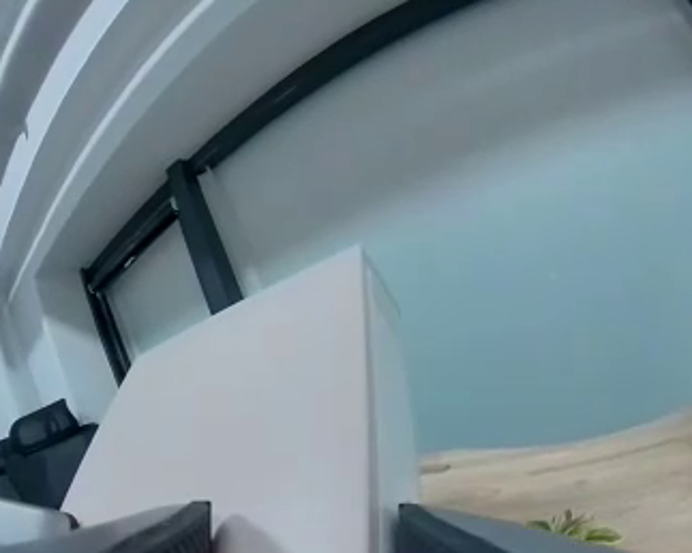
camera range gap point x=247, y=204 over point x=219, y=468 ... 38.8 in.
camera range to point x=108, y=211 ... 43.1 in.
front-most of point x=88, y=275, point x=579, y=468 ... Point x=579, y=468.
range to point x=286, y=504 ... 3.1 in.
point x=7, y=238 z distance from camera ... 43.0 in.
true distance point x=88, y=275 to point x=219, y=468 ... 72.2 in.
